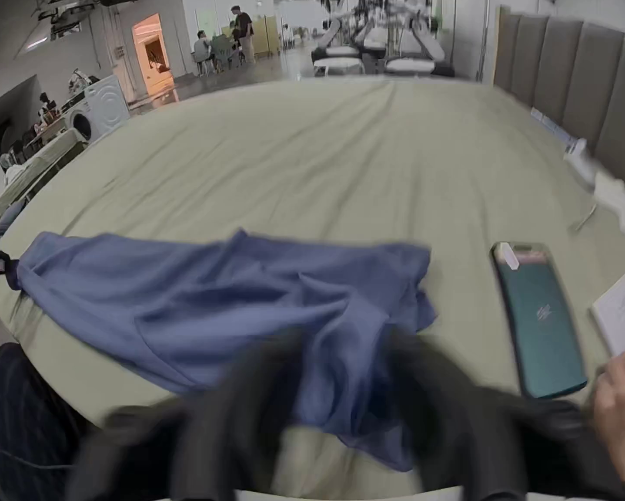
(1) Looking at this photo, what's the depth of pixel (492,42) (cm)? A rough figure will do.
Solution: 162 cm.
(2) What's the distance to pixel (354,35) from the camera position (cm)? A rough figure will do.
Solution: 352 cm.
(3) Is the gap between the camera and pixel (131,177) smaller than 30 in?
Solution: Yes.
